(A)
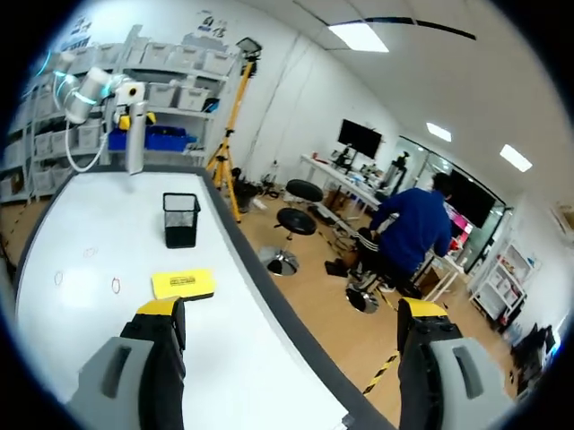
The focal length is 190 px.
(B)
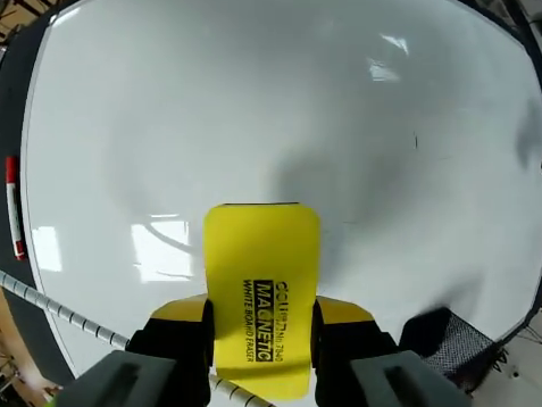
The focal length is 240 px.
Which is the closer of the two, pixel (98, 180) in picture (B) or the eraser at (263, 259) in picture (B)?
the eraser at (263, 259) in picture (B)
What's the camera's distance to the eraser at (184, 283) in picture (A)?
Depth: 0.27 m.
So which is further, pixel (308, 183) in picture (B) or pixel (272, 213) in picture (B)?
My answer is pixel (308, 183) in picture (B).
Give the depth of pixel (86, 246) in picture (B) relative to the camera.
The depth is 0.19 m.
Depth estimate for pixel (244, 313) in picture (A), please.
Approximately 0.29 m.
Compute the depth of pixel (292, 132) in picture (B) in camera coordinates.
The depth is 0.19 m.
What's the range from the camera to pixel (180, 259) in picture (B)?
It's roughly 0.19 m from the lens.
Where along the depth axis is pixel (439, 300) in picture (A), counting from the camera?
Looks like 1.92 m.
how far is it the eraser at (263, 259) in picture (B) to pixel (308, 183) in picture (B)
It's about 0.11 m.
